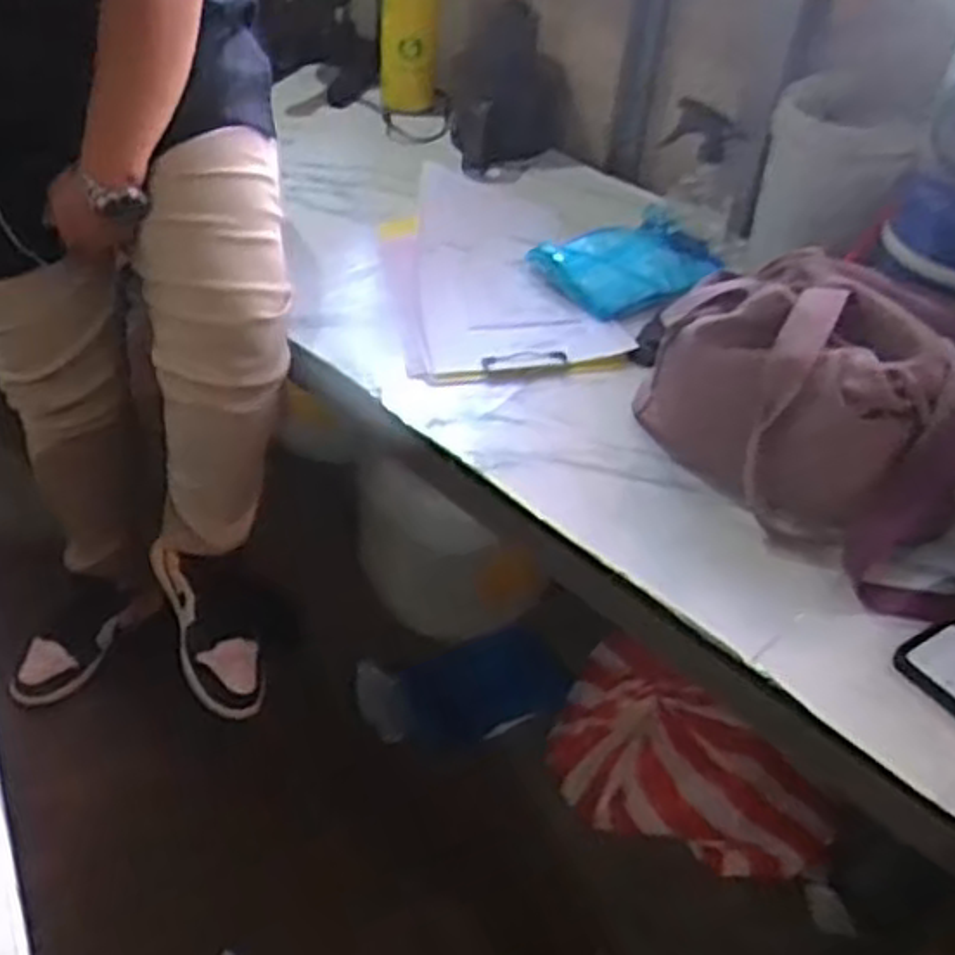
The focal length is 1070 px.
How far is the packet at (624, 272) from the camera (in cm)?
132.6
